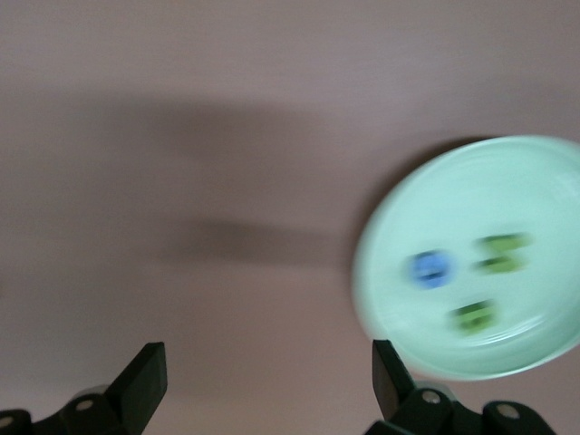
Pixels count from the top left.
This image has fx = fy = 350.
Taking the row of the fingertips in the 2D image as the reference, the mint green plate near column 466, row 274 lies above it.
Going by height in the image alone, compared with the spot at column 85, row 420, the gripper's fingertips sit higher.
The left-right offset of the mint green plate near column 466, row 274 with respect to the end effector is 15.4 centimetres right.
